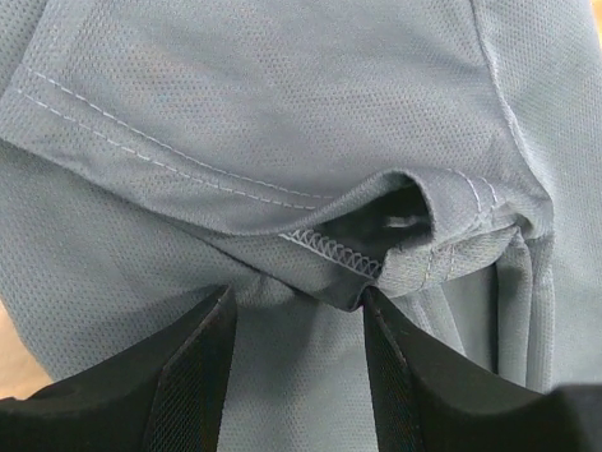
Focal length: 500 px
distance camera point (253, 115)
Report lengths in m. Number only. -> 0.141
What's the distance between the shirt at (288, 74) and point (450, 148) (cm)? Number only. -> 5.7
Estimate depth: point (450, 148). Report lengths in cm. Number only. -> 15.9
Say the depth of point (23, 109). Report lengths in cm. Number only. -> 11.9
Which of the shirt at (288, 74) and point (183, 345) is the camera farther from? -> shirt at (288, 74)
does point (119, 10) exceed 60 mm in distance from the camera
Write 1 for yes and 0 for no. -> 1
